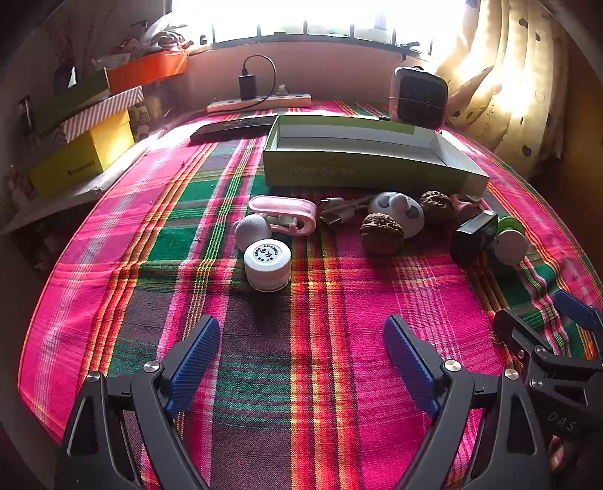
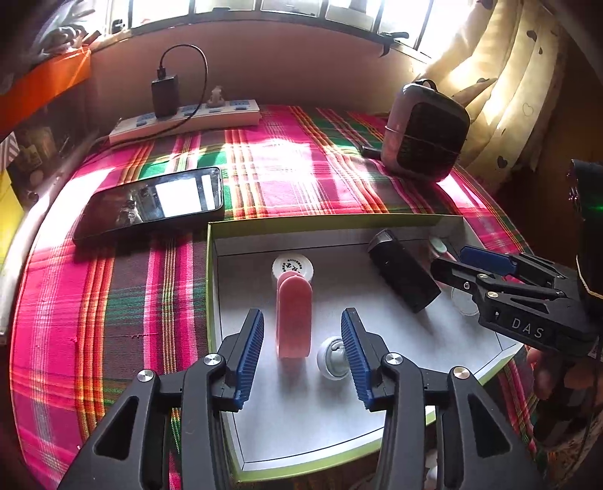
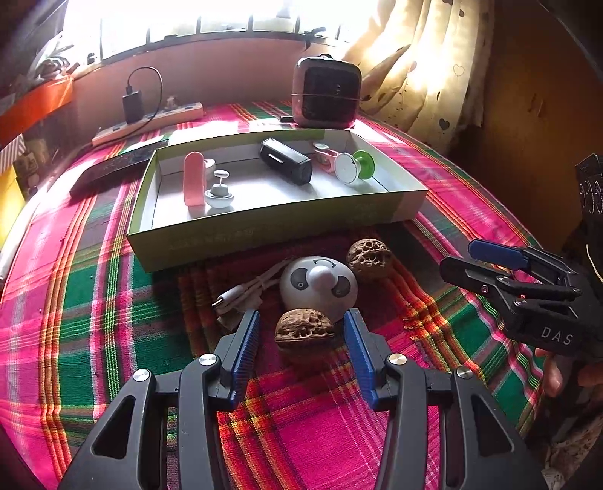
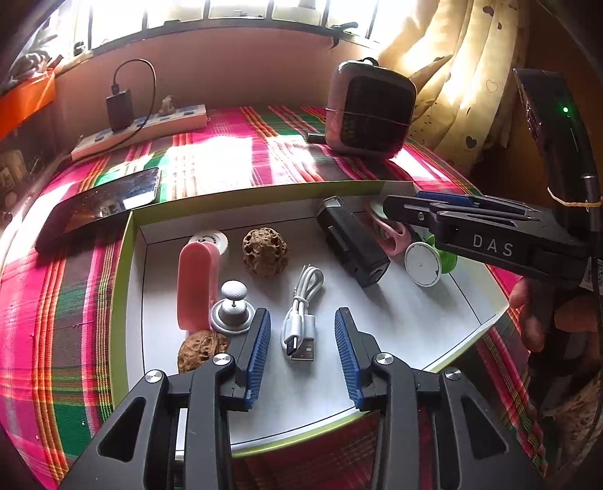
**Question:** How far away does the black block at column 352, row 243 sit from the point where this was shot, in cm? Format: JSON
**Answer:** {"answer_cm": 14.6}

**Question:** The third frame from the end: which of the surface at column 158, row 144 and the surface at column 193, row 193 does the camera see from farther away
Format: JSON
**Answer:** {"answer": "surface at column 158, row 144"}

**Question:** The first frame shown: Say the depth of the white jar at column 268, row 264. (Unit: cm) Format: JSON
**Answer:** {"answer_cm": 12.5}

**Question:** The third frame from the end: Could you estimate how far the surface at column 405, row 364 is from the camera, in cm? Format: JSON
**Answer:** {"answer_cm": 7.3}

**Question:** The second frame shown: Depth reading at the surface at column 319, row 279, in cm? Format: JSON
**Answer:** {"answer_cm": 16.8}

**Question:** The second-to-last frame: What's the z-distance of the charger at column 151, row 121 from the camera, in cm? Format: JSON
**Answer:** {"answer_cm": 33.7}

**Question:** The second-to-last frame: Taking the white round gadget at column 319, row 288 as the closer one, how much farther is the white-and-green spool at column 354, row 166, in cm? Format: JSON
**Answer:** {"answer_cm": 8.7}

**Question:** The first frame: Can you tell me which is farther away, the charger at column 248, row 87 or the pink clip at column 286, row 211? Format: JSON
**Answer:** {"answer": "charger"}

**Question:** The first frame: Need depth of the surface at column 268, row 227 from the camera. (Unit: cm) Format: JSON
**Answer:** {"answer_cm": 14.9}

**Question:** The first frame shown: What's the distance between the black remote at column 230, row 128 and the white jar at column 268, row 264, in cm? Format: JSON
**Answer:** {"answer_cm": 29.9}

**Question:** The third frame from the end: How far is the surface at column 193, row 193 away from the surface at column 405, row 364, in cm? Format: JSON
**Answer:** {"answer_cm": 20.4}

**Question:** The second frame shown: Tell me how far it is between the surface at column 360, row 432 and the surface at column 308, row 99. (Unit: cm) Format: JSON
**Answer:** {"answer_cm": 57.7}

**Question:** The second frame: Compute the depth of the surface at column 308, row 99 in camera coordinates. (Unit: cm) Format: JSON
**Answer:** {"answer_cm": 44.7}

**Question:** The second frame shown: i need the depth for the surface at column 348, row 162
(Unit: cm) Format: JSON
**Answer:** {"answer_cm": 28.7}

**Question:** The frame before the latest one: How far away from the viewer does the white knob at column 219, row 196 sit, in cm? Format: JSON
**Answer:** {"answer_cm": 17.5}

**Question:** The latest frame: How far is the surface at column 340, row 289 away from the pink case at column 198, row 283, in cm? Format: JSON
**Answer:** {"answer_cm": 9.0}

